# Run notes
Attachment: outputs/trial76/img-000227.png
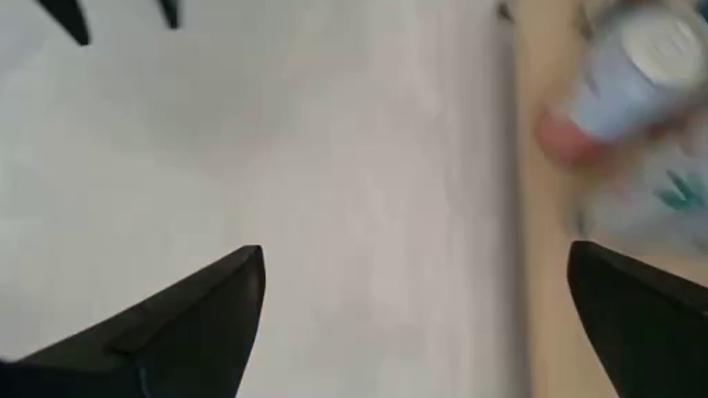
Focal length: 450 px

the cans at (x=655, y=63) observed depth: 23.3 centimetres
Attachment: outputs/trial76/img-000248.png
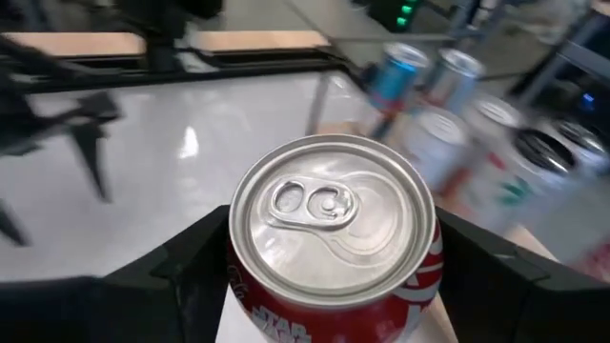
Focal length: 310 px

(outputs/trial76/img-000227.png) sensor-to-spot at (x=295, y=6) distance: 43.5 centimetres
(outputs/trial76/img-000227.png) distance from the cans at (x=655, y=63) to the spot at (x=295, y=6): 31.8 centimetres
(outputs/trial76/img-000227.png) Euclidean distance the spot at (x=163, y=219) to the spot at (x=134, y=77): 13.9 centimetres
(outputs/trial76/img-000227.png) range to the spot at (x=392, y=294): 36.7 centimetres
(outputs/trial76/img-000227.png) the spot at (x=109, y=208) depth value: 39.0 centimetres
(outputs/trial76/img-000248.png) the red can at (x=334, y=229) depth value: 8.2 centimetres
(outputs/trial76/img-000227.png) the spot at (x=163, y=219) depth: 38.7 centimetres
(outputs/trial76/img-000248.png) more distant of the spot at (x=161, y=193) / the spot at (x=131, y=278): the spot at (x=161, y=193)
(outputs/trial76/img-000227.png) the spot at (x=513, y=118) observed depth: 40.2 centimetres
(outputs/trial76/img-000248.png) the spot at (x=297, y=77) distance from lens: 62.3 centimetres
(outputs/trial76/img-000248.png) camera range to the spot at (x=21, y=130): 26.2 centimetres
